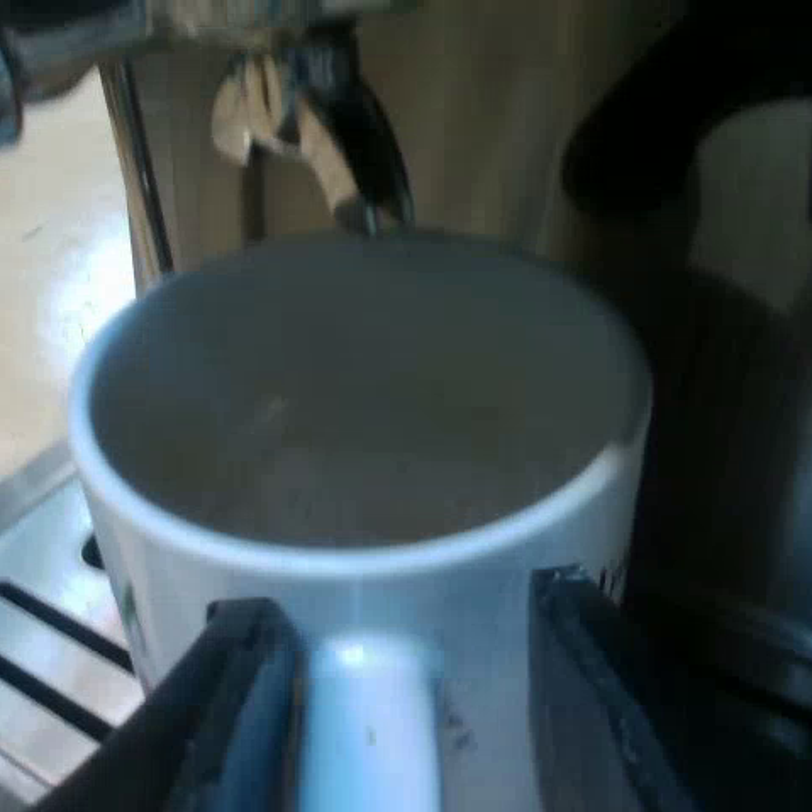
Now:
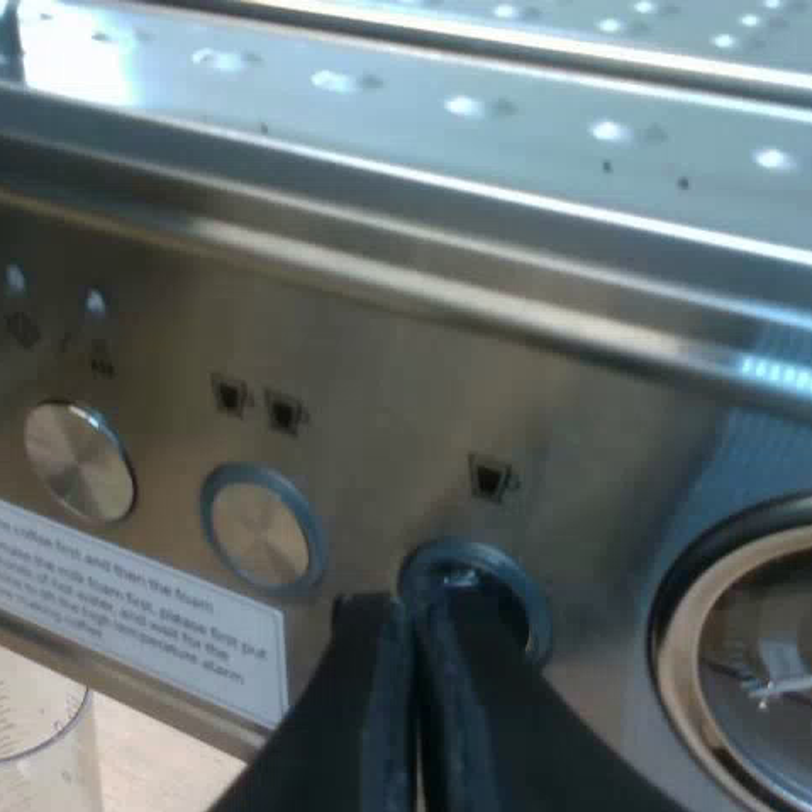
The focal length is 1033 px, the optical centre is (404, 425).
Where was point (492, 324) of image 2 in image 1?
out of view
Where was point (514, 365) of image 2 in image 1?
out of view
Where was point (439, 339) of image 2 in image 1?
out of view
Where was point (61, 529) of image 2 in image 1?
out of view
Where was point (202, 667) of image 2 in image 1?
out of view
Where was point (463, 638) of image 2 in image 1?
on the gripper
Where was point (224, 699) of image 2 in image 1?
out of view
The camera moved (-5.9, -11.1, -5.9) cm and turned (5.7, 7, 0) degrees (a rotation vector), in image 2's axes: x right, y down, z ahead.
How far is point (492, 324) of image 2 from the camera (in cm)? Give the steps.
Same point in image 1: out of view, so can't triangulate
Estimated depth ≈ 10.7 cm
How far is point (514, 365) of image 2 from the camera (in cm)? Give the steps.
Same point in image 1: out of view, so can't triangulate
Estimated depth ≈ 10.8 cm
